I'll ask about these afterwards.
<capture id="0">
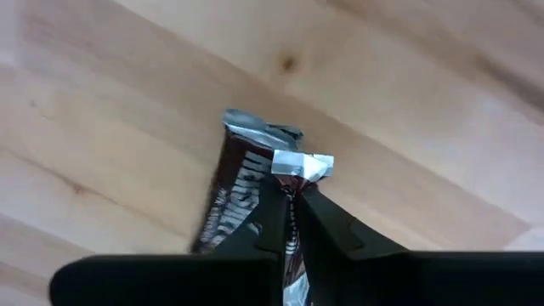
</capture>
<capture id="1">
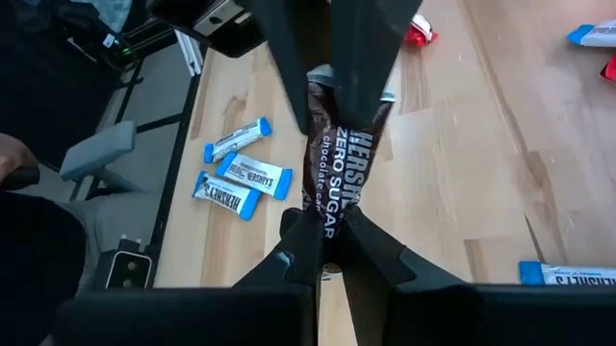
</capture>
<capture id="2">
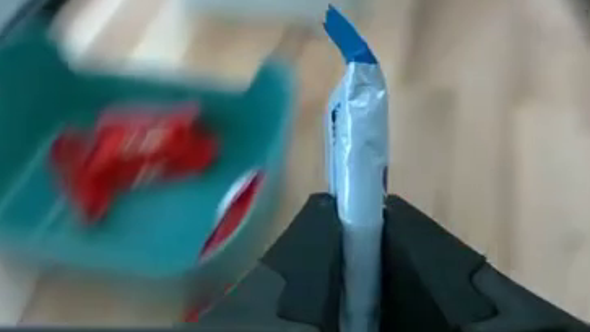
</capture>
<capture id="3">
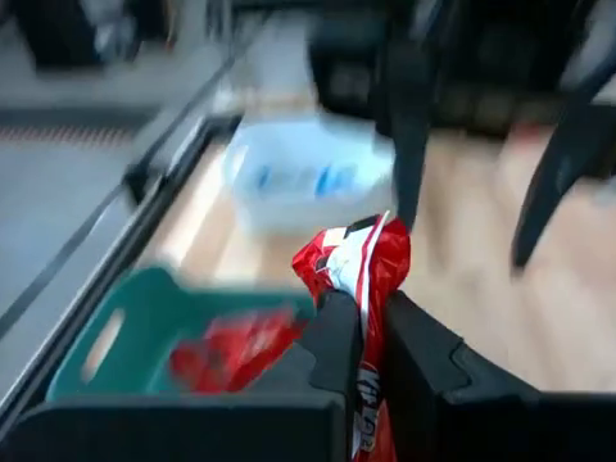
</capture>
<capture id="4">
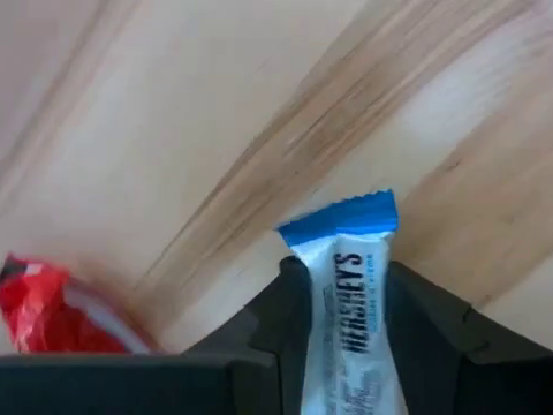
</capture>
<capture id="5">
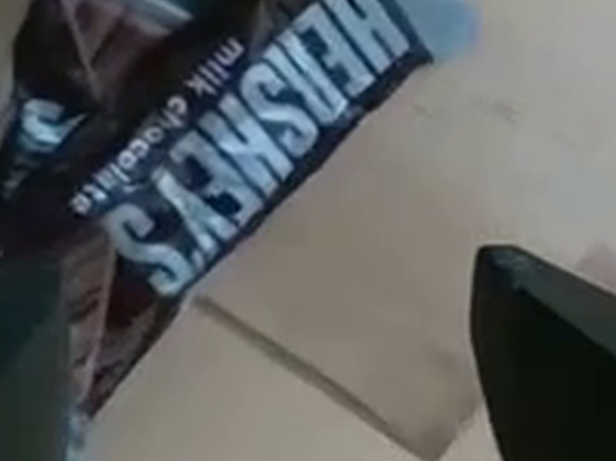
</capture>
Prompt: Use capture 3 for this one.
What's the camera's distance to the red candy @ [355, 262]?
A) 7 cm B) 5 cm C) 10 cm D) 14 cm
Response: C

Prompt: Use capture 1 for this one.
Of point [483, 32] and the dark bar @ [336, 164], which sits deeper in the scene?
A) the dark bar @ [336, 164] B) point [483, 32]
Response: B

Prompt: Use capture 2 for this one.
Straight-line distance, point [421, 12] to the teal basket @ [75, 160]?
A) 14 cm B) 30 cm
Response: B

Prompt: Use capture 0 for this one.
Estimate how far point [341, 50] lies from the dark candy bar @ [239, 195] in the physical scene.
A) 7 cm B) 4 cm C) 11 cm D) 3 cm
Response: A

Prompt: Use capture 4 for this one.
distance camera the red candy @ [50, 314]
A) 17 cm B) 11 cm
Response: B

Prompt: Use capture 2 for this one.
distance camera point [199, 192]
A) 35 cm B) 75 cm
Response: A

